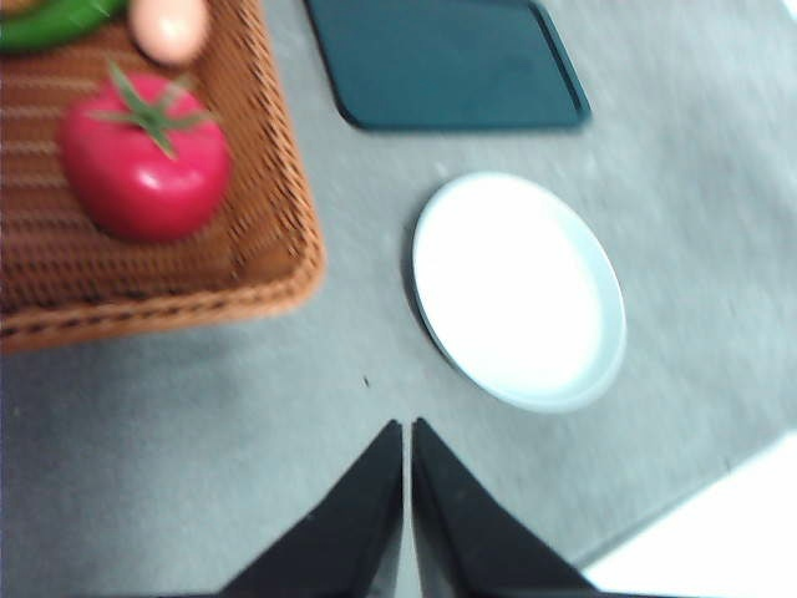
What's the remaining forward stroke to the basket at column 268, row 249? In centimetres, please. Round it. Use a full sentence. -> The basket at column 268, row 249 lies ahead of the gripper tips, along the gripper axis, by 20 centimetres.
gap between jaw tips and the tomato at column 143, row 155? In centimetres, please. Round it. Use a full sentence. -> The distance separating the tomato at column 143, row 155 from the fingertips is 21 centimetres.
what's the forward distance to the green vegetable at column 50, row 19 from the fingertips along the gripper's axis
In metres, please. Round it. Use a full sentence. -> Moving straight along its axis, the tool tip reaches the level of the green vegetable at column 50, row 19 after 0.25 metres.
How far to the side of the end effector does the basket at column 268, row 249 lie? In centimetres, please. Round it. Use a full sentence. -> To be in line with the basket at column 268, row 249, the fingertips should slide 8 centimetres to the left.
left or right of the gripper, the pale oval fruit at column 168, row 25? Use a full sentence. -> To reach the pale oval fruit at column 168, row 25, the hand has to go left.
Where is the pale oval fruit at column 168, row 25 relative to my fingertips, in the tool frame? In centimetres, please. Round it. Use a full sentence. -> The fingertips will meet the pale oval fruit at column 168, row 25 after a gripper-frame move of 14 centimetres to the left, 11 centimetres up and 27 centimetres forward.
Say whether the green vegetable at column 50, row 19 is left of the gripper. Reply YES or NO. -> YES.
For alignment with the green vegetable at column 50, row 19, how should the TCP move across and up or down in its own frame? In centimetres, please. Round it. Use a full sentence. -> To center the green vegetable at column 50, row 19 on the tool axis, the gripper moves 20 centimetres to the left and 11 centimetres up.
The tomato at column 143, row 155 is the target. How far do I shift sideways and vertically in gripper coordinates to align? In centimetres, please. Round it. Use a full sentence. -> Aligning the claw with the tomato at column 143, row 155 in the tool frame takes 12 centimetres to the left and 4 centimetres up.
